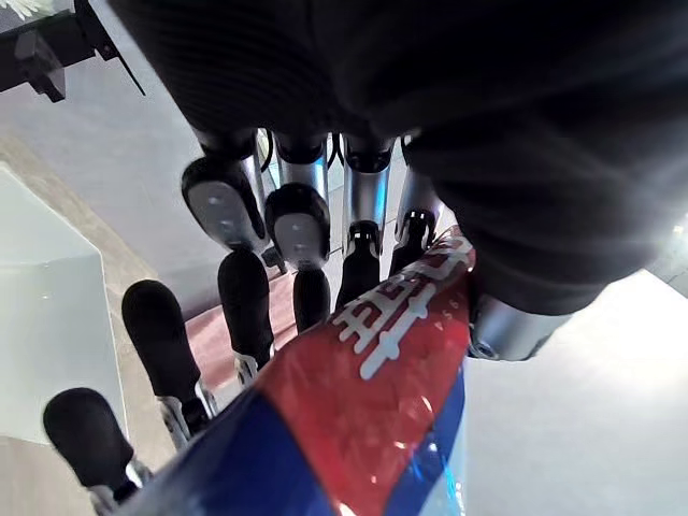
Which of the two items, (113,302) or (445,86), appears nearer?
(445,86)

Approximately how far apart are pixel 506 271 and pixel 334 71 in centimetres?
5.2

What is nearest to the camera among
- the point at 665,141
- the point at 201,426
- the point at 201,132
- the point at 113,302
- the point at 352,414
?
the point at 665,141

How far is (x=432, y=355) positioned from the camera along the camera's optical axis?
72 mm

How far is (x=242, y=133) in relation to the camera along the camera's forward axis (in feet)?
0.284

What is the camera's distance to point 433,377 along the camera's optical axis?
0.227ft

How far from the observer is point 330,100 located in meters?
0.063

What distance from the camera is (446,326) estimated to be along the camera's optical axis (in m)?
0.080

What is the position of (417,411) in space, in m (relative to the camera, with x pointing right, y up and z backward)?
(0.013, -0.029, -0.065)

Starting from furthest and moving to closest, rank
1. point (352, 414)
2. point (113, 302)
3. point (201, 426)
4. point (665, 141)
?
point (113, 302)
point (201, 426)
point (352, 414)
point (665, 141)

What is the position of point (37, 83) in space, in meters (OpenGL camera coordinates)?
(-0.286, 0.169, -0.287)

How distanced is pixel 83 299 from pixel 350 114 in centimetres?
46.6

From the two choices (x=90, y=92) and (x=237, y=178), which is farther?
(x=90, y=92)

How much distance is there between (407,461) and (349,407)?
0.015m

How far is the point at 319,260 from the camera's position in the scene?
129mm

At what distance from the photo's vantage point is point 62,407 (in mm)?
91

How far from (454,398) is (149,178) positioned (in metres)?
0.581

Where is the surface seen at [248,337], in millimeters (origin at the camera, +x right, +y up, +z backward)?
(-37, -25, -118)

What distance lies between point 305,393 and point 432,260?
0.188 ft

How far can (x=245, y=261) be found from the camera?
11.5 cm

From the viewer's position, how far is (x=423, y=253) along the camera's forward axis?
0.122 metres

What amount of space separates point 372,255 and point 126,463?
0.108m
